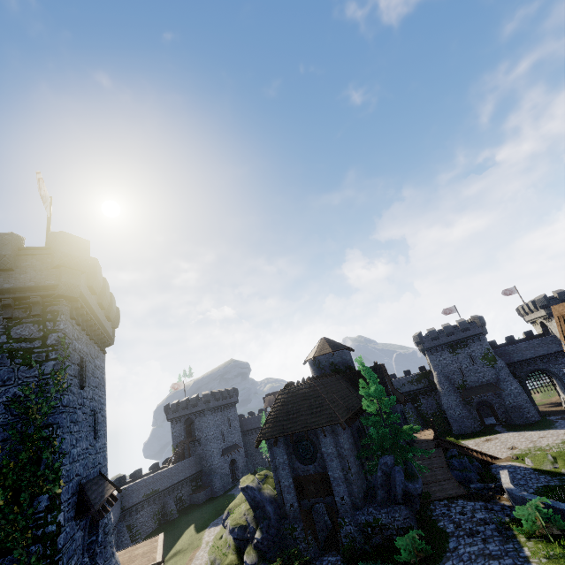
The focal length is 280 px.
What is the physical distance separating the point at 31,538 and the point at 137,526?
132 ft

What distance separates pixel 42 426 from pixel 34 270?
6933mm

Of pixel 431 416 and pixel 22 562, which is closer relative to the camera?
pixel 22 562

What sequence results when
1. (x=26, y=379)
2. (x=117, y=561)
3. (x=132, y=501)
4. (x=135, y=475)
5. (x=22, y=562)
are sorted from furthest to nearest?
(x=135, y=475) > (x=132, y=501) > (x=117, y=561) > (x=26, y=379) > (x=22, y=562)

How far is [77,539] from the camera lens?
1201 cm

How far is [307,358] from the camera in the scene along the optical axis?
36.0 m

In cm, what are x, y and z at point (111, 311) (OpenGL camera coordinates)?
(-1237, -215, -2049)

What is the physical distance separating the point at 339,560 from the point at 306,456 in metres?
5.80

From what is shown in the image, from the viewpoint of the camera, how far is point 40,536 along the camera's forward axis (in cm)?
1006

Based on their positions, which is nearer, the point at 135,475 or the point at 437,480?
the point at 437,480

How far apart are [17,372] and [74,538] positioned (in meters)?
7.28

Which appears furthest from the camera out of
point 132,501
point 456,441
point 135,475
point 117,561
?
point 135,475

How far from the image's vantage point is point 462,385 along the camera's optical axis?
48353 millimetres

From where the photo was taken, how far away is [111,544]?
1676 cm

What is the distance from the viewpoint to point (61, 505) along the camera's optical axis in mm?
10804

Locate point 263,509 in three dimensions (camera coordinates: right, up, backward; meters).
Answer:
(-1.42, -16.72, -20.71)

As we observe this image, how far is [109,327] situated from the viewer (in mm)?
21284

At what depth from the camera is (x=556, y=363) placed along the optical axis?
46605mm

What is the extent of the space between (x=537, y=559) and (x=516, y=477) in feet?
47.7

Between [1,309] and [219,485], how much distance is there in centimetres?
5092

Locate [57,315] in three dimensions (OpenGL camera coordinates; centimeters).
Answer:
(-1051, -156, -1322)

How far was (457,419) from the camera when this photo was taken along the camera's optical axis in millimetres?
46740

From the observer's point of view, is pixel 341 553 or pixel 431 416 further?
pixel 431 416
